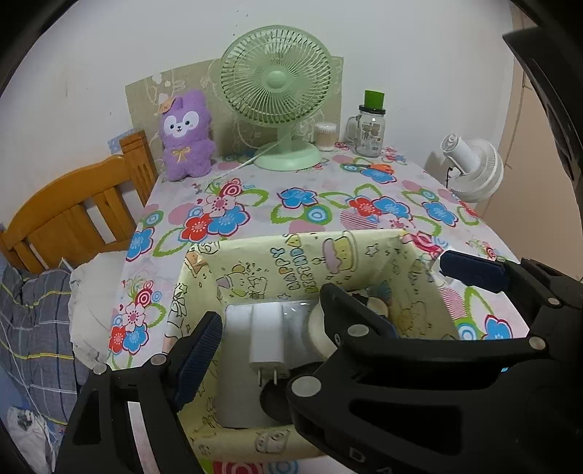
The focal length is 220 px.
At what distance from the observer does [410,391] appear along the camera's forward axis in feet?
0.140

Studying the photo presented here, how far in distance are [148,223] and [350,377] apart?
1.432 ft

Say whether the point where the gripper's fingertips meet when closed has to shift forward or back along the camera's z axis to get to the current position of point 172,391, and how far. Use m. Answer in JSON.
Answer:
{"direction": "back", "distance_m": 0.070}

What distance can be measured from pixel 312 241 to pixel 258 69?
1.090ft

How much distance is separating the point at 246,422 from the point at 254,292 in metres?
0.127

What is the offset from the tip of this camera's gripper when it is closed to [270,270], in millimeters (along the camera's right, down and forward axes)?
(-20, -21, 66)

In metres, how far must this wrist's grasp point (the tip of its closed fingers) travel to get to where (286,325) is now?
0.098

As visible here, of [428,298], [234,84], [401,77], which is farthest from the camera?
[401,77]

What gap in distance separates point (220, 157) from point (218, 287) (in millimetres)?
475

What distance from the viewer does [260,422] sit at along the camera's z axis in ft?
0.505

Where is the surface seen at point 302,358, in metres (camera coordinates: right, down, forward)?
(0.008, 0.094, 0.190)

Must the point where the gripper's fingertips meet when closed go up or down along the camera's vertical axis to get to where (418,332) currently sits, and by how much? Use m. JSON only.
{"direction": "down", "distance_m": 0.028}

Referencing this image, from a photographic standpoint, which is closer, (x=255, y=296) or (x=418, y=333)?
(x=418, y=333)

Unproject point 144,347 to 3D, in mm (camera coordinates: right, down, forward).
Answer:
(-174, 107, 203)

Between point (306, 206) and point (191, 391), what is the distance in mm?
338

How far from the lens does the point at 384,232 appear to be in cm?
18.6

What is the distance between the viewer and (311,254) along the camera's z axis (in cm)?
19.2

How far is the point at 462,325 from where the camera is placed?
21.5cm

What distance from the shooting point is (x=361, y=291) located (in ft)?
0.745

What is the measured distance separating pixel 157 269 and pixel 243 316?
163 millimetres

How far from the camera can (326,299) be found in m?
0.102

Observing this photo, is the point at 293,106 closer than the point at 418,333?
No

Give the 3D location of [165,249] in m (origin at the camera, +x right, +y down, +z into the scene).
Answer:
(-0.203, -0.008, 0.313)

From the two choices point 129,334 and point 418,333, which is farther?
point 129,334

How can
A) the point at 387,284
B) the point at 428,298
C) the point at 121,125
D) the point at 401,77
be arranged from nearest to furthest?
the point at 428,298
the point at 387,284
the point at 121,125
the point at 401,77

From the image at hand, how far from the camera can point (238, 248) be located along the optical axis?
177 millimetres

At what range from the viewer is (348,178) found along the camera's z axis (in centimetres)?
45.2
